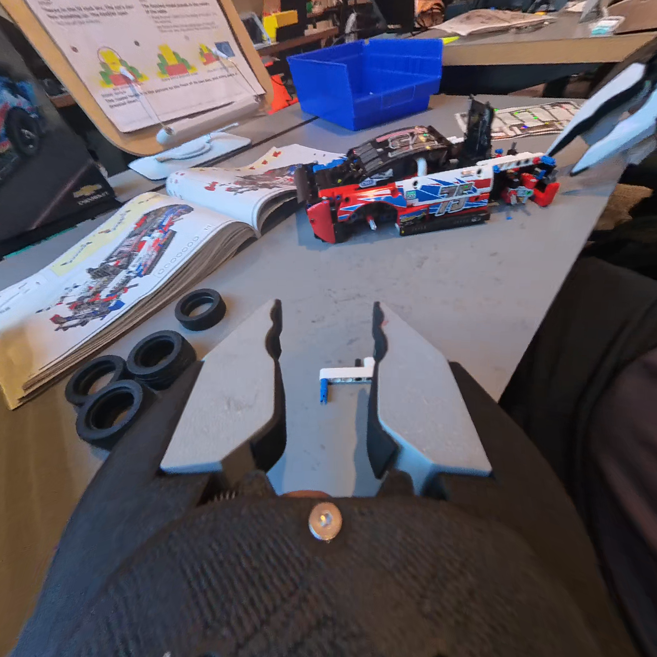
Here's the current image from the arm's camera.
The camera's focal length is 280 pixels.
Depth estimate for pixel [263, 377], please. (in mm)
About 86 millimeters
What's the depth to pixel [641, 87], in mm?
About 284 millimeters
Need depth of pixel [310, 204] from the camera. (in mm)
About 289 millimeters
Between pixel [172, 82] and pixel [297, 462], which is at greater depth?
Pixel [172, 82]
Tell me the distance from the camera to pixel [644, 509]. (in mm)
About 162 millimeters
What distance is pixel [416, 17] from the camera at, in mm?
About 817 millimeters
